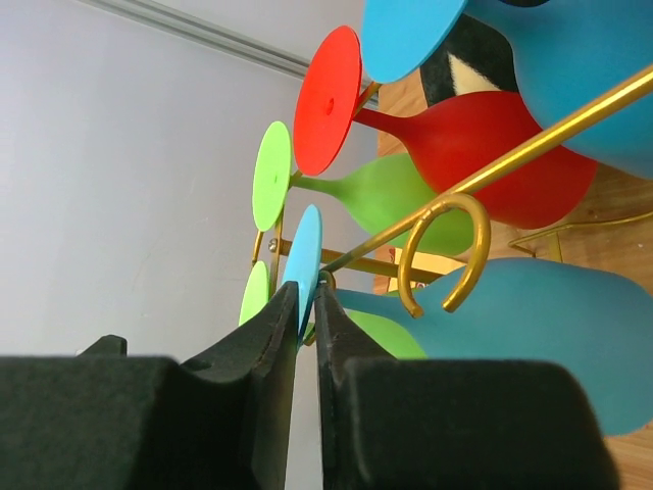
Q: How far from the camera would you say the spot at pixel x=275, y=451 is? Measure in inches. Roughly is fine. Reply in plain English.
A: The spot at pixel x=275, y=451 has a depth from the camera of 3 inches.
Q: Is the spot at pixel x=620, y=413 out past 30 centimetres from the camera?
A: No.
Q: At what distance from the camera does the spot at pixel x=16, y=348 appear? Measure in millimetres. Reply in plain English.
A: The spot at pixel x=16, y=348 has a depth from the camera of 542 millimetres.
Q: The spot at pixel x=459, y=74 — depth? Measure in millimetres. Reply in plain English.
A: The spot at pixel x=459, y=74 has a depth from the camera of 364 millimetres.
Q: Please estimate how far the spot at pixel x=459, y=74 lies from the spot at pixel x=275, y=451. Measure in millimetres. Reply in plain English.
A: The real-world distance between the spot at pixel x=459, y=74 and the spot at pixel x=275, y=451 is approximately 368 millimetres.
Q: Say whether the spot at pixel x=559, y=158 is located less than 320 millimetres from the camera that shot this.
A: Yes.
